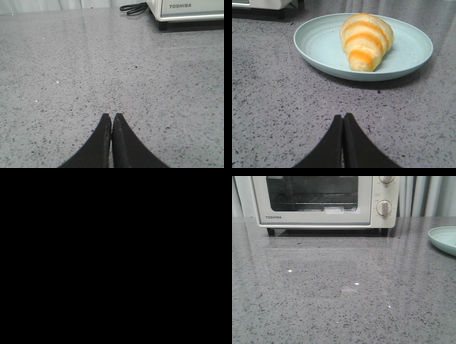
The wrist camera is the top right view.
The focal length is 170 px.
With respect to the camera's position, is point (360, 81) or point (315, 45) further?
point (315, 45)

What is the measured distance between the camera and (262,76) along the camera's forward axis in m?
0.214

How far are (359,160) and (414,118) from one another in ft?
0.419

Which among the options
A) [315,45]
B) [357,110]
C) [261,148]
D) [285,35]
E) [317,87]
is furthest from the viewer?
[285,35]

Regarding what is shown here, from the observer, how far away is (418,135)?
6.25 inches

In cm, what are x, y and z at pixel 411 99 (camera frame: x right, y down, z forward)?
(7.7, 2.2, 19.5)

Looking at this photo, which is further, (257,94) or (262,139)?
(257,94)

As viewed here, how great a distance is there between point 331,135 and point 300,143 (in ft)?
0.242

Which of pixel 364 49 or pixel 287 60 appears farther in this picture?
pixel 287 60

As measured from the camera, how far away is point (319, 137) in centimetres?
15.1

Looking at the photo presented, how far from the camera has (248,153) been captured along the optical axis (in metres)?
0.138

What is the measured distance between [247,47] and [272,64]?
0.221 ft

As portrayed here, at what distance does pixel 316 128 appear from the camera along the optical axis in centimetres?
15.9

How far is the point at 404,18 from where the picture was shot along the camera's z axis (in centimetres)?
41.7

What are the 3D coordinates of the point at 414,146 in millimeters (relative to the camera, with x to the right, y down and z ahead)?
(62, 57, 150)

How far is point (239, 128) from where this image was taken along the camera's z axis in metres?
0.155

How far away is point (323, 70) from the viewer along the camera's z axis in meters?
0.204

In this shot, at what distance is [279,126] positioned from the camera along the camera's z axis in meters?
0.158

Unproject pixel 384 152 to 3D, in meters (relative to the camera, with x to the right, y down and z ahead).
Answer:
(0.035, 0.060, 0.144)

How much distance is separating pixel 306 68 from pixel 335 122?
146mm

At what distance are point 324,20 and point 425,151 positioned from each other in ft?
0.868

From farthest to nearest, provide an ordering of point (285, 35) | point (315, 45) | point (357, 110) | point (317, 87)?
point (285, 35)
point (315, 45)
point (317, 87)
point (357, 110)

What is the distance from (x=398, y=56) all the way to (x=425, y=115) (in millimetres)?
112
